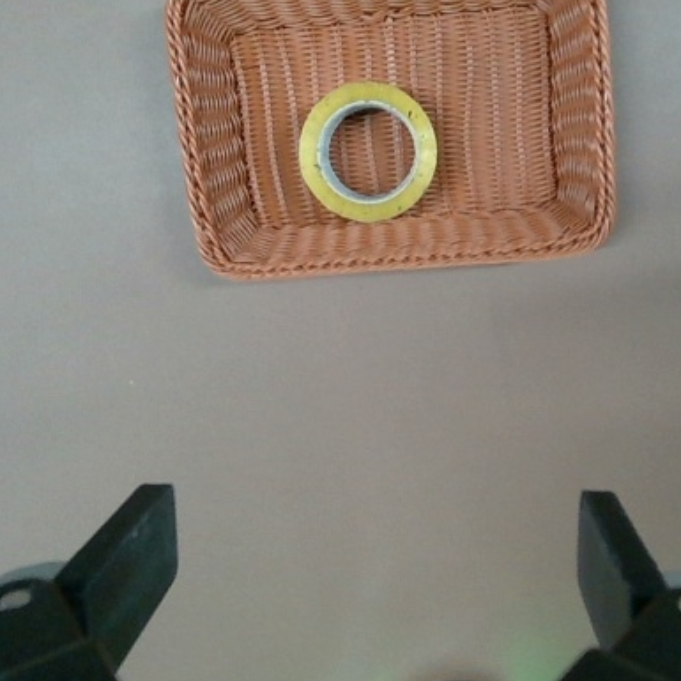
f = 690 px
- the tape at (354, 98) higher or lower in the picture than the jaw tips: higher
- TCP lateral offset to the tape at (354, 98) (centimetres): left by 4.4
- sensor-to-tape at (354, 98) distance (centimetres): 54.9
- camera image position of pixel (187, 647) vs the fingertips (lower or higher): lower
